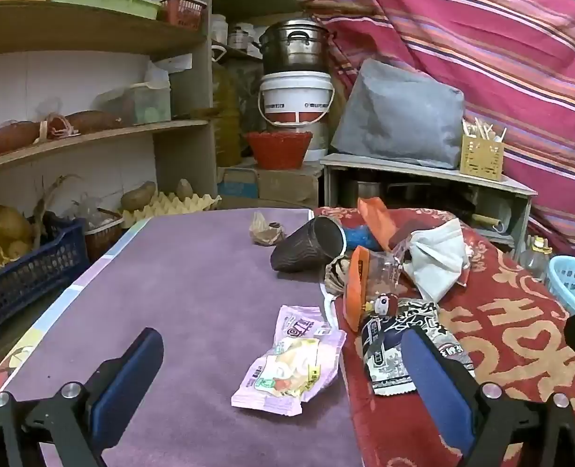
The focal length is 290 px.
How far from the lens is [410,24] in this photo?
94.0 centimetres

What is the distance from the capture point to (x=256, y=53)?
3.870 feet

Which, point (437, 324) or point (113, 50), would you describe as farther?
point (113, 50)

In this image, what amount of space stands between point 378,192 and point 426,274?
2.501 ft

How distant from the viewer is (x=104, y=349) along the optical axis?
0.23 m

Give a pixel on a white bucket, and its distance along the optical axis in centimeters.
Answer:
(296, 98), 104.4 centimeters

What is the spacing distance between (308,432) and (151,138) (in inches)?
42.18

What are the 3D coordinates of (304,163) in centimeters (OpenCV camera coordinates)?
(6.3, -26.6, 107.3)

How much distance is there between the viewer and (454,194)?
1044 mm

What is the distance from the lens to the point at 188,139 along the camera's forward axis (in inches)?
36.20

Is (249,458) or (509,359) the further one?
(509,359)

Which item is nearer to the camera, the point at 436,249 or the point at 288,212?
the point at 436,249

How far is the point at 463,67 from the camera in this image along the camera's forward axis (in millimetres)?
918

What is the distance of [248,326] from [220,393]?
89mm

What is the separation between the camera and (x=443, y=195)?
104.4 centimetres

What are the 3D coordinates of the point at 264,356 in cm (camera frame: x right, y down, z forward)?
(-1.8, 9.7, 21.4)

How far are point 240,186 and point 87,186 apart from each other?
0.50 m

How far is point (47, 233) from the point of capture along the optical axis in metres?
0.55
